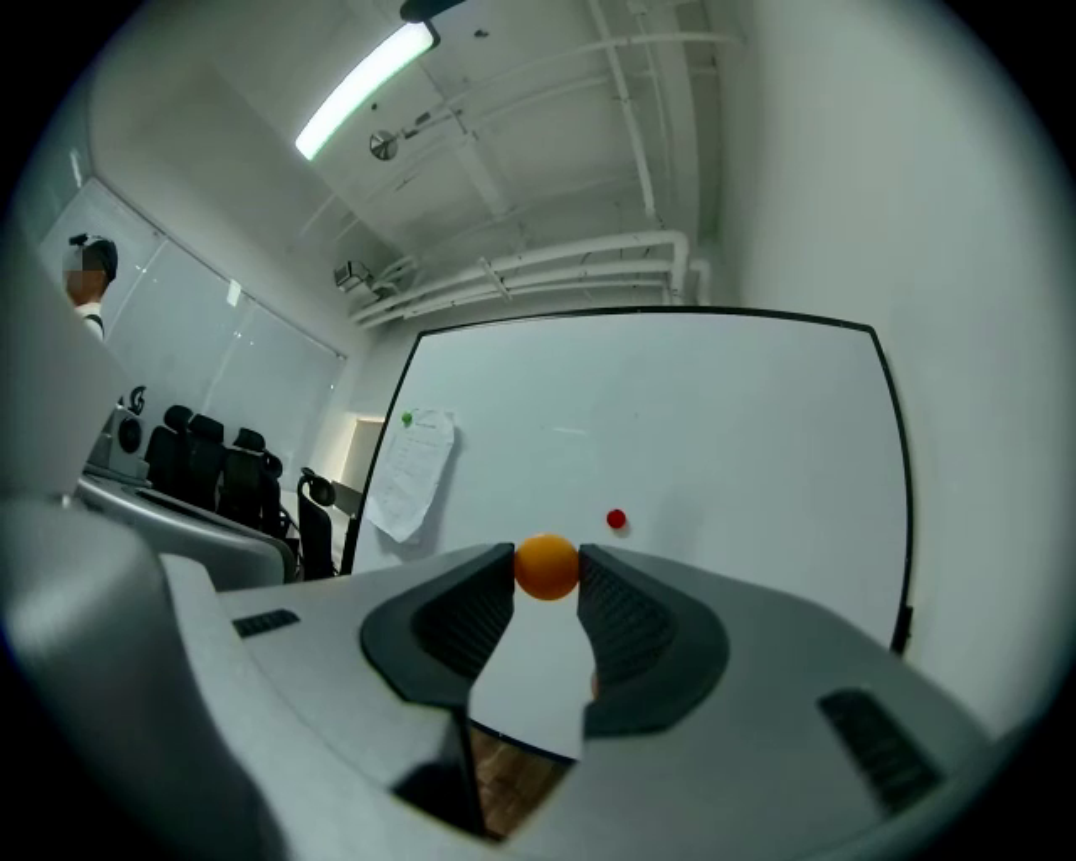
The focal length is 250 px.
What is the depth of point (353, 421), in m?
2.587
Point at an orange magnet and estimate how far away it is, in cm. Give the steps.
Pixel: (548, 567)
Edges: (547, 533), (547, 601)
Apparent span = 601 − 533 = 68 px
Actual span ≈ 2.7 cm
Depth = focal length × actual span / apparent span = 250 × 2.7 / 68 = 9.9 cm
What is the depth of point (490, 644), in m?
0.065
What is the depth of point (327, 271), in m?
2.099
